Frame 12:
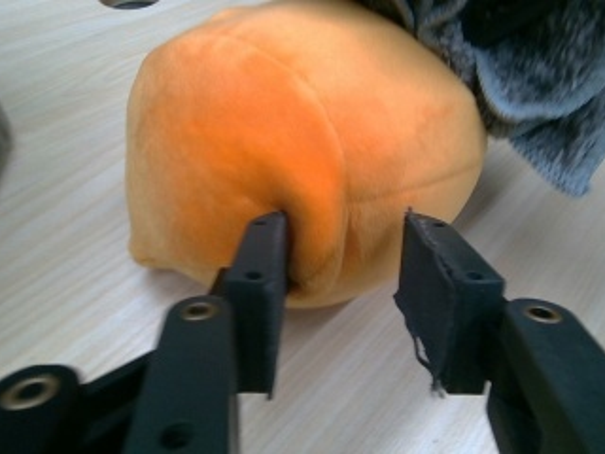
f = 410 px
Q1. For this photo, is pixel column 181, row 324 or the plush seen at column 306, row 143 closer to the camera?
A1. Pixel column 181, row 324

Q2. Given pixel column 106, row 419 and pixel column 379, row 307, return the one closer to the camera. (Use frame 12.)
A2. Pixel column 106, row 419

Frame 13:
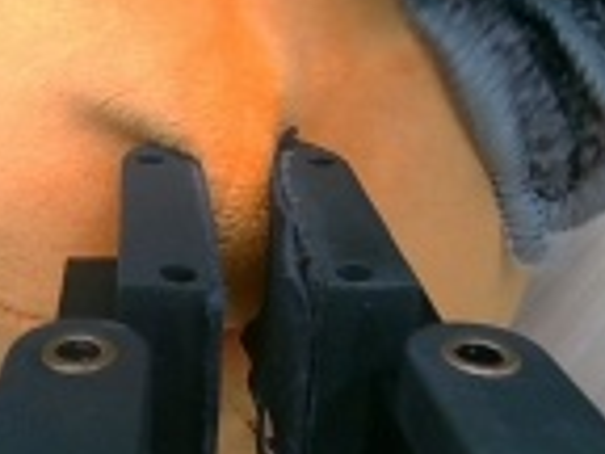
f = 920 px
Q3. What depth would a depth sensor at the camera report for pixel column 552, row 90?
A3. 14 centimetres

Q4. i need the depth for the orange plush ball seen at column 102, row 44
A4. 10 centimetres

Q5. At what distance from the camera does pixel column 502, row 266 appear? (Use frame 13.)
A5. 13 centimetres

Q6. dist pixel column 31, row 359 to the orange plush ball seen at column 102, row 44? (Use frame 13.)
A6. 4 centimetres

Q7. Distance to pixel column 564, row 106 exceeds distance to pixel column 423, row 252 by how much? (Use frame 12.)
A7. 3 centimetres

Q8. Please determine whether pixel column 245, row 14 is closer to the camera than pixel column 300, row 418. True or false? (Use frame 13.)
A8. False

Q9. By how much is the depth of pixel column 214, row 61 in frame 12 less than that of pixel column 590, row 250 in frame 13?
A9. 16 centimetres

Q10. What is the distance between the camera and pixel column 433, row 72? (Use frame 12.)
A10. 14 centimetres

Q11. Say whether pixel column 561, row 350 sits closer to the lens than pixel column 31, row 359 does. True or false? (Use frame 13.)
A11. False

